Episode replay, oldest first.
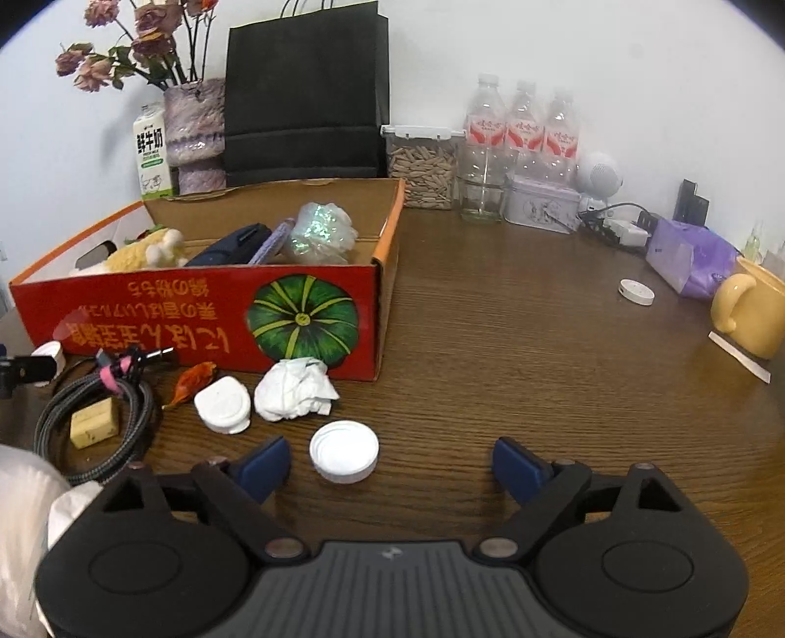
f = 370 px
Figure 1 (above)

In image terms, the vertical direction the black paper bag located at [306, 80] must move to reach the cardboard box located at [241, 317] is down.
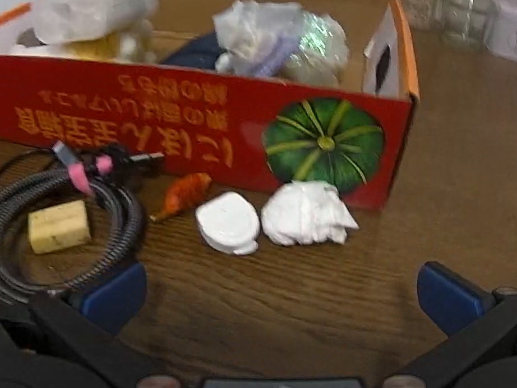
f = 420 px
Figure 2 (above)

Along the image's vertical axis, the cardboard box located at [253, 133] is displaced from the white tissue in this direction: up.
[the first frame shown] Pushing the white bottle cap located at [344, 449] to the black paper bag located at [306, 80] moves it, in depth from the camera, farther
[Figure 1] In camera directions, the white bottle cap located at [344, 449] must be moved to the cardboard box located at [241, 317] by 2.3 in left, 2.4 in up and 0.9 in forward.
